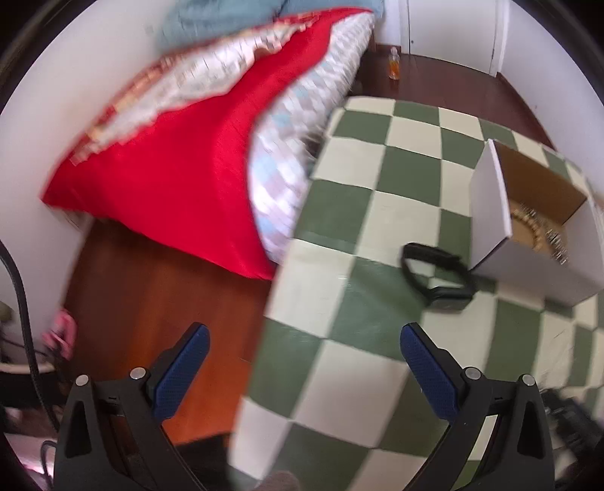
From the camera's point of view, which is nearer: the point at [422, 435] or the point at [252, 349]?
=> Should be the point at [422, 435].
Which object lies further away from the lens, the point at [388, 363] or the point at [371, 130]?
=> The farther one is the point at [371, 130].
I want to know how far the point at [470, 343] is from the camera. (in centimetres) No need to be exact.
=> It's about 16 centimeters away.
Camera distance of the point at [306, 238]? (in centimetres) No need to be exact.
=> About 23 centimeters.
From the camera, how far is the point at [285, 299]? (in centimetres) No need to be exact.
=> The point at [285, 299] sits about 21 centimeters away.
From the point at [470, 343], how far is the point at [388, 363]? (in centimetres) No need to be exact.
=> I get 8 centimeters.
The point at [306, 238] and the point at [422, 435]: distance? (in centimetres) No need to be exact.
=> 22 centimeters or so.
